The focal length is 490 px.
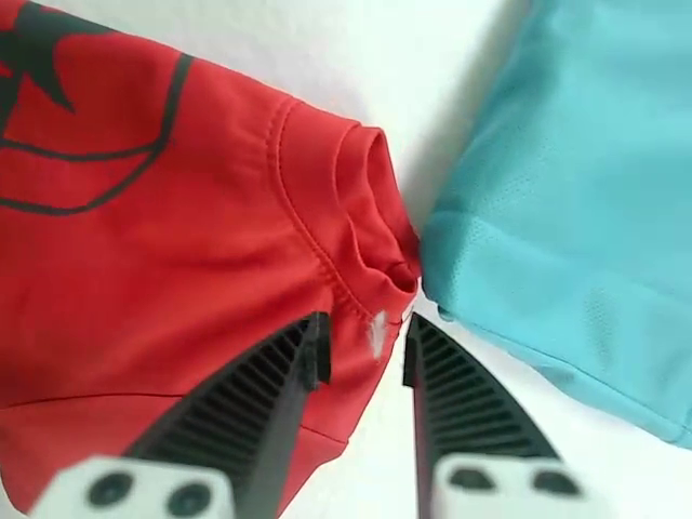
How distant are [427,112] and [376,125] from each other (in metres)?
0.02

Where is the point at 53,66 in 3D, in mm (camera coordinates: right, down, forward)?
(-96, -61, 154)

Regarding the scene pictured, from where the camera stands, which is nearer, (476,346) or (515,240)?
(515,240)

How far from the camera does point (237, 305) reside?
6.49 inches

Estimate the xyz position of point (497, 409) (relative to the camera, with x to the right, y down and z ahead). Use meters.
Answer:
(0.027, 0.029, 0.094)

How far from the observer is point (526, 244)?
15.3cm

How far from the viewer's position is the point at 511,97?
0.15 m

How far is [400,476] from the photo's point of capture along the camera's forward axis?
8.35 inches

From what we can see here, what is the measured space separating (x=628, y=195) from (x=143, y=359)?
0.17 m

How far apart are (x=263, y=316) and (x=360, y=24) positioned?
4.00 inches

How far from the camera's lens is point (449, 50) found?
16.2 cm

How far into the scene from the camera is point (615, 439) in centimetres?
21.0

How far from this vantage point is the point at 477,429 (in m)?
0.09

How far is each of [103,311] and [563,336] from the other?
157mm

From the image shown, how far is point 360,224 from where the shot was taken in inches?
6.23

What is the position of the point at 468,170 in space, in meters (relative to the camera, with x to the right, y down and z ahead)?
(0.035, -0.028, 0.152)

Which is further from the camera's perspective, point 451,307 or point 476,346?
point 476,346

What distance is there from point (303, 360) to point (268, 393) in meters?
0.02

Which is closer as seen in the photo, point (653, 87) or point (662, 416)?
point (653, 87)

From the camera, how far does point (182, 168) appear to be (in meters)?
0.16

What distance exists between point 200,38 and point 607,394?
0.604 ft
